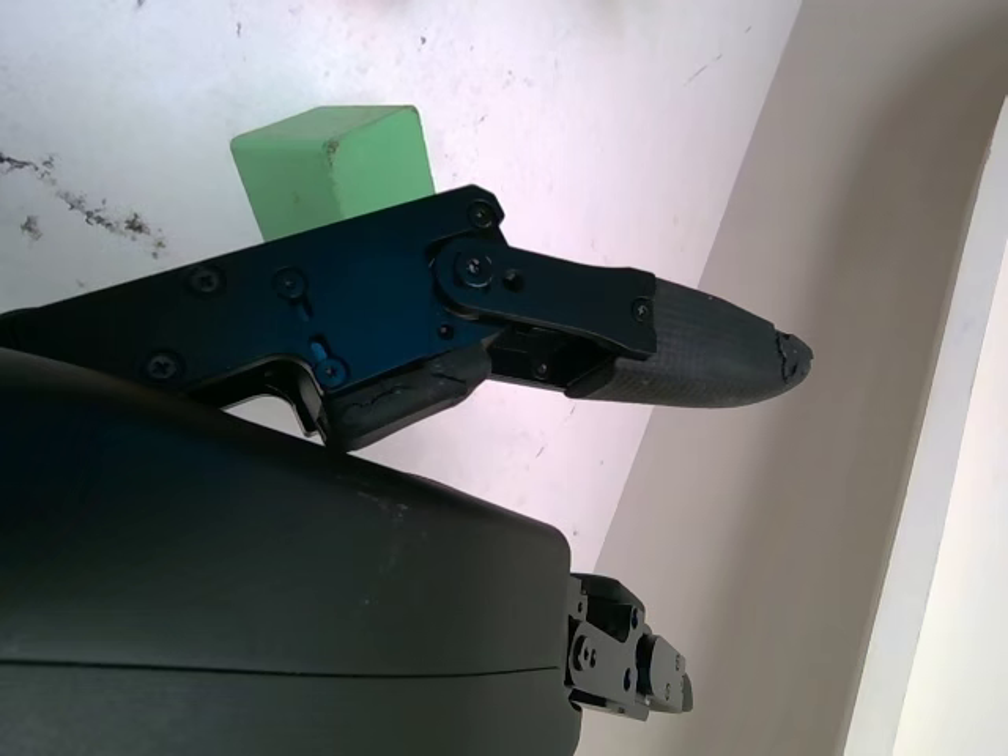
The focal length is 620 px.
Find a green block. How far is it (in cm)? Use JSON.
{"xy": [323, 166], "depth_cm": 19.5}
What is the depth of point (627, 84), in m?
0.470
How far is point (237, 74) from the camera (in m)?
0.213
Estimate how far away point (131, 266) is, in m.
0.199
